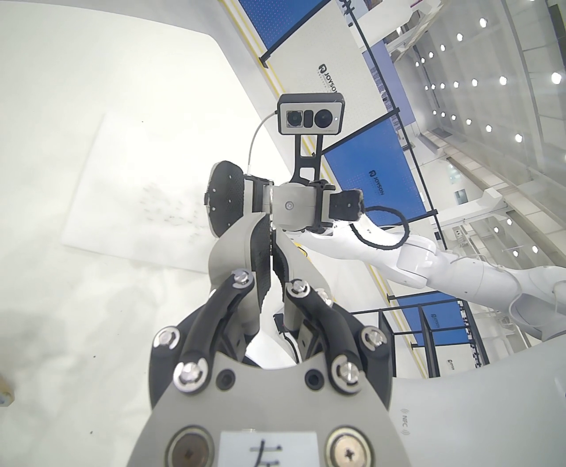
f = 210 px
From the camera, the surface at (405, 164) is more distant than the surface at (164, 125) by 2.23 m.
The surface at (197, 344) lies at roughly 0.07 m from the camera.
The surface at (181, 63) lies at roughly 0.43 m from the camera.
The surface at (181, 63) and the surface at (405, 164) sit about 2.86 m from each other.
